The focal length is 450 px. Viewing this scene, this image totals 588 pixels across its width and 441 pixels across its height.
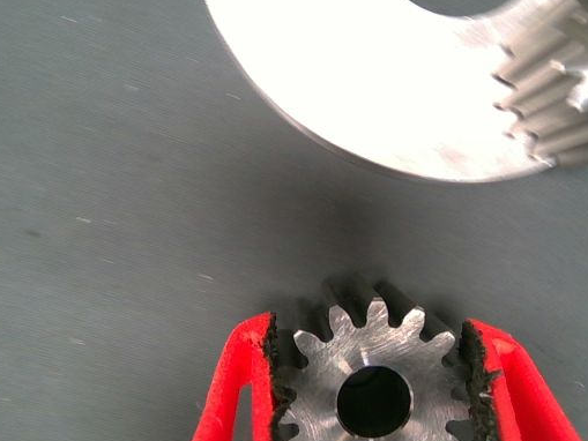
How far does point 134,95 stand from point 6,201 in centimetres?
3.9

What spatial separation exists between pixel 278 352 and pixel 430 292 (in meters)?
0.047

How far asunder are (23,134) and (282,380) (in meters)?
0.085

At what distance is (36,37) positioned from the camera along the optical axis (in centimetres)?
11.3

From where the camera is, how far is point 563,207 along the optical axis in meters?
0.121

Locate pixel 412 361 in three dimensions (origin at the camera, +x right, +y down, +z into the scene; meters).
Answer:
(0.023, 0.028, 0.086)

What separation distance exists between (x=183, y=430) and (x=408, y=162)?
0.086 metres

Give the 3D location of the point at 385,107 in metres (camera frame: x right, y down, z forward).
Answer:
(0.023, -0.029, 0.113)

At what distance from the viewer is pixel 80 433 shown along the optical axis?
0.108 meters

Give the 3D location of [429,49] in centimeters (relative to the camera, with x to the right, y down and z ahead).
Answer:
(3.5, -4.5, 11.4)

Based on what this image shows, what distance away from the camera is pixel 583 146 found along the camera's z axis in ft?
0.337

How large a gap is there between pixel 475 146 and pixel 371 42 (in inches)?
1.49

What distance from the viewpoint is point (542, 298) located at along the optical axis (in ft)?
0.390

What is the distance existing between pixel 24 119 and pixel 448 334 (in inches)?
4.29

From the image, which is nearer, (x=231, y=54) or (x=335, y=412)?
(x=335, y=412)

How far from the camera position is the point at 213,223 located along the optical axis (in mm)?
114

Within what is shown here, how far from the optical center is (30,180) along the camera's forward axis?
0.364 ft

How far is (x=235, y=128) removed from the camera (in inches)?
4.55

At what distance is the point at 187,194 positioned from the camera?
0.373 ft

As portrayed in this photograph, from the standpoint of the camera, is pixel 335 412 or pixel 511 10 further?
pixel 511 10

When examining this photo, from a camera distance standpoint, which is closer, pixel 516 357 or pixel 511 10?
pixel 516 357
